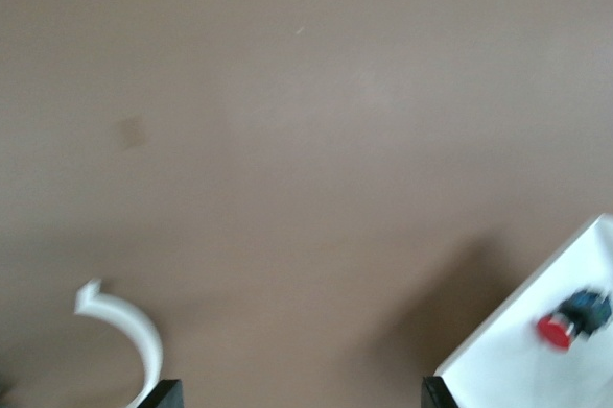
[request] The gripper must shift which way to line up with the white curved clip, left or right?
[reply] left
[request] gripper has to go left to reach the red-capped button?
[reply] no
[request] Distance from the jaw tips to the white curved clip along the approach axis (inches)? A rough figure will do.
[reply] 11 inches
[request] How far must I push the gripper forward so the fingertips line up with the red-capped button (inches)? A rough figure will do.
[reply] 10 inches
